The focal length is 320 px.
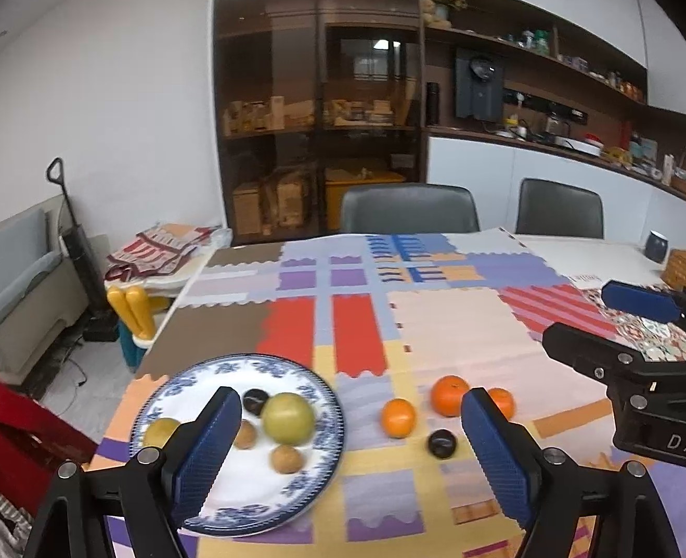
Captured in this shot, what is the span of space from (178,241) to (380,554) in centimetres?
148.3

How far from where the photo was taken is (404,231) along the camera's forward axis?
77.7cm

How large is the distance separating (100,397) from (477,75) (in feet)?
7.94

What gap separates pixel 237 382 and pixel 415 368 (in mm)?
202

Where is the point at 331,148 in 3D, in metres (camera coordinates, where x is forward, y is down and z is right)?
(1.392, -0.605, -0.057)

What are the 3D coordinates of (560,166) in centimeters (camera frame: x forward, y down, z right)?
(115.1, -53.9, 98.1)

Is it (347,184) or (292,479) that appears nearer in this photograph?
(292,479)

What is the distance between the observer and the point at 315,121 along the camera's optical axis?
114.8 centimetres

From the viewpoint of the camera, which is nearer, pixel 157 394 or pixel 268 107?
pixel 157 394

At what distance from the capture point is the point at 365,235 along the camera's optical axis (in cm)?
74.5

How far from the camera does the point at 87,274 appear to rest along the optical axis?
1428 mm

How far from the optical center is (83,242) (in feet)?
4.46

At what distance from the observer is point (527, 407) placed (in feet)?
0.92

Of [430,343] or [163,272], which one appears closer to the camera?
[430,343]

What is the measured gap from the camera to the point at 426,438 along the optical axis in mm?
264

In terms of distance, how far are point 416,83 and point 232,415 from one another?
135.1cm

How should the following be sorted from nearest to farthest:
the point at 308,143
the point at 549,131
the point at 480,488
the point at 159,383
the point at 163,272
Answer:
the point at 480,488 < the point at 159,383 < the point at 163,272 < the point at 308,143 < the point at 549,131

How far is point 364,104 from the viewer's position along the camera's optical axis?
1.31 m

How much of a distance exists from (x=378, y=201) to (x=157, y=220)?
1.37 m

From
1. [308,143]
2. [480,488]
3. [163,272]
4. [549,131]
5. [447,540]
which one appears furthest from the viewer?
[549,131]

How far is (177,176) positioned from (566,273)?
169.9 cm

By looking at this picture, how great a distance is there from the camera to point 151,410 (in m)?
0.28

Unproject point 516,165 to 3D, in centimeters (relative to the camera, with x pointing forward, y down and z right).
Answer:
(115.6, -49.8, 72.6)
